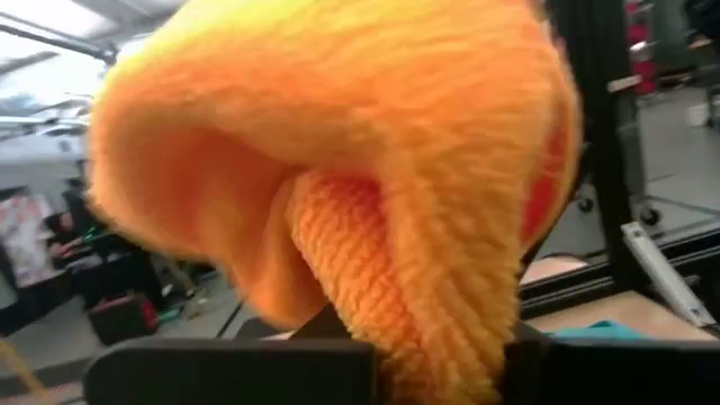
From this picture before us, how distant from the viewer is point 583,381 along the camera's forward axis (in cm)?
3.5

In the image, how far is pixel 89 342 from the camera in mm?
3521

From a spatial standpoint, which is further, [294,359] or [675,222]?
[675,222]

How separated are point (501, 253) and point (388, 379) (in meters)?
0.027

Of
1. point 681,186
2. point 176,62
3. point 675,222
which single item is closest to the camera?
point 176,62

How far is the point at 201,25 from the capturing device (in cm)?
6.8

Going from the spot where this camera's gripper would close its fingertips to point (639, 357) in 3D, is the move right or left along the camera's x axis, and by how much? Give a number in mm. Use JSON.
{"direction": "right", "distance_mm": 16}

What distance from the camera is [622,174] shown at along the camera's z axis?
0.522m

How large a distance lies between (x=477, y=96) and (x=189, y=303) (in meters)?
4.479

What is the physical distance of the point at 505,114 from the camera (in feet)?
0.195

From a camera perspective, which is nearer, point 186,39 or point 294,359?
point 294,359

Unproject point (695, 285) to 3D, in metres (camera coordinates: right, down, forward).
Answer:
(0.515, 0.122, 0.559)

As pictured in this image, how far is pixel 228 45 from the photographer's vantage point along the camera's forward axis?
0.066 m

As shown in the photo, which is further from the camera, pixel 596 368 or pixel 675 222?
pixel 675 222

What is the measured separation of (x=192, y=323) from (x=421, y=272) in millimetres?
3889

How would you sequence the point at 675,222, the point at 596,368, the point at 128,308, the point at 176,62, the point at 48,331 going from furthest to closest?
the point at 48,331, the point at 128,308, the point at 675,222, the point at 176,62, the point at 596,368

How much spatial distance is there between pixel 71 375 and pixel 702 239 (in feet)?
13.222

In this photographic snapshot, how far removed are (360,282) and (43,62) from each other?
612.5 centimetres

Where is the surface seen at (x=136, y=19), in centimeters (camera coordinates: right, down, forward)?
(-269.8, -222.4, 429.8)

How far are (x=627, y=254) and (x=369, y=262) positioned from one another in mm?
628

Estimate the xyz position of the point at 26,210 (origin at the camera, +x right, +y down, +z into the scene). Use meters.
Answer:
(-4.083, 0.057, 4.375)

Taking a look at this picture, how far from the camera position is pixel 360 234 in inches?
2.53

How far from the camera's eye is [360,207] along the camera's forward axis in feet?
0.214

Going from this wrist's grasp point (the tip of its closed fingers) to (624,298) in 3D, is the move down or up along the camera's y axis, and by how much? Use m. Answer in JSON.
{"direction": "down", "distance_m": 0.120}

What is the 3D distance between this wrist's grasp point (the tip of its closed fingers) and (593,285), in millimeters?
594

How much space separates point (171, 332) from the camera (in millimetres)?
3358

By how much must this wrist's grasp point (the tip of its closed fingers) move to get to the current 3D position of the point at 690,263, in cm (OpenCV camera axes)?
(48.8, 6.9, 44.0)
